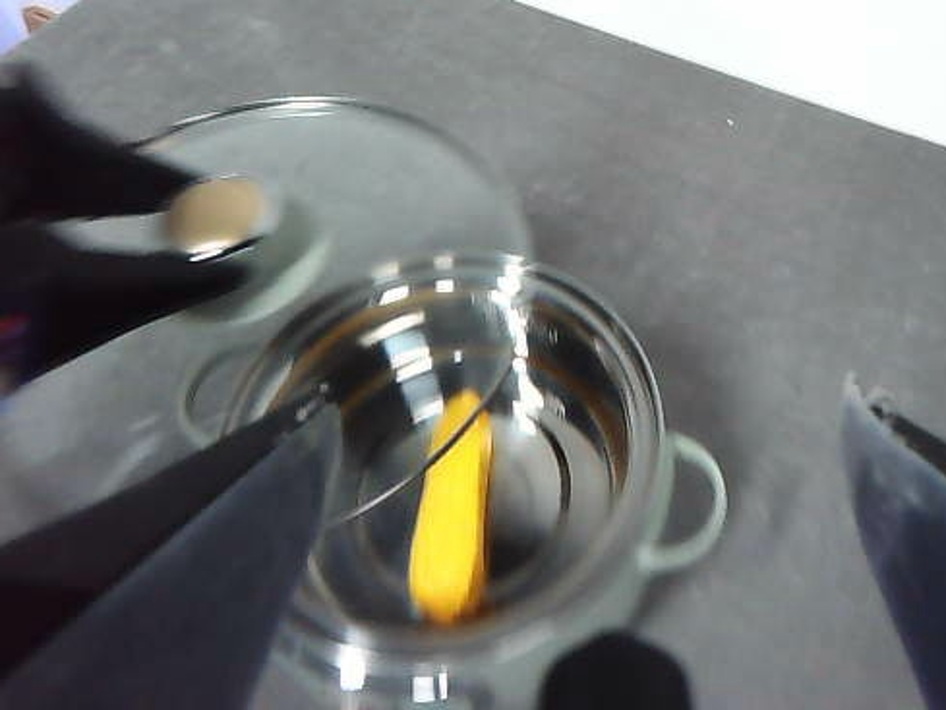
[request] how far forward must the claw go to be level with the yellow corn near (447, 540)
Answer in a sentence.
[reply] Ignoring sideways offset, the yellow corn near (447, 540) is ahead of the fingertips along the gripper's axis by 26.5 centimetres.
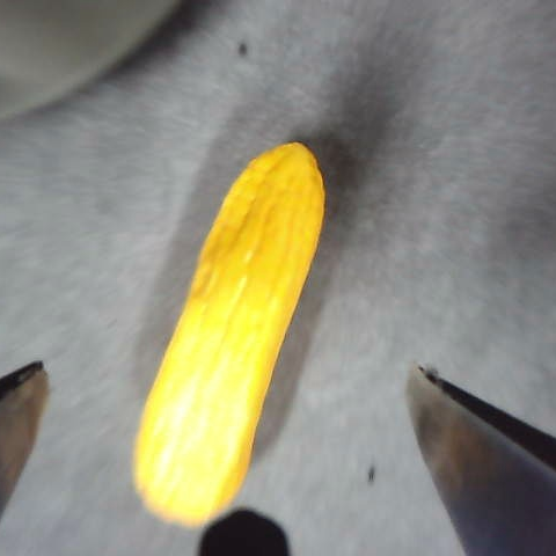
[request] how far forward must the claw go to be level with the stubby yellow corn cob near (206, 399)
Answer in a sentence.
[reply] Ignoring sideways offset, the stubby yellow corn cob near (206, 399) is ahead of the fingertips along the gripper's axis by 2.8 centimetres.
